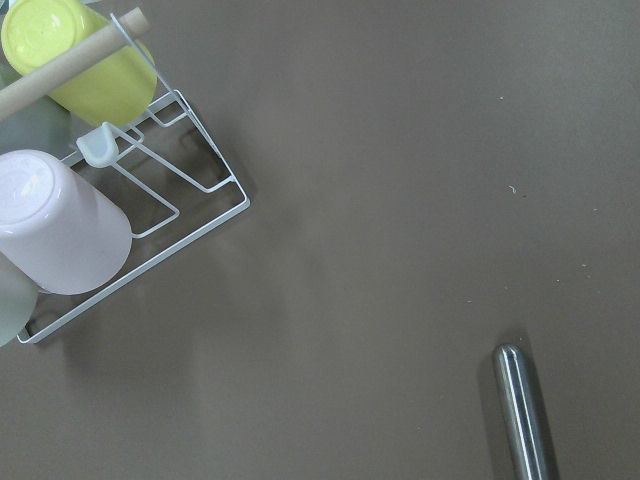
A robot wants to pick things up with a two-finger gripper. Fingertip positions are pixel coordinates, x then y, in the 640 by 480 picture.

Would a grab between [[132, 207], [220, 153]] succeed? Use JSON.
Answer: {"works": false, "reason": "slips"}

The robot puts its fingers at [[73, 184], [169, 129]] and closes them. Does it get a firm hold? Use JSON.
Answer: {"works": true}

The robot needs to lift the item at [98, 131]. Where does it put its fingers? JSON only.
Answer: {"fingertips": [[86, 180], [156, 133]]}

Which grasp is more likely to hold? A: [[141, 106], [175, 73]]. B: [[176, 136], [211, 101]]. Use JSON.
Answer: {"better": "B", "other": "misses"}

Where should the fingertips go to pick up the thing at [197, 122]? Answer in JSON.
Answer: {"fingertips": [[181, 129], [205, 113]]}

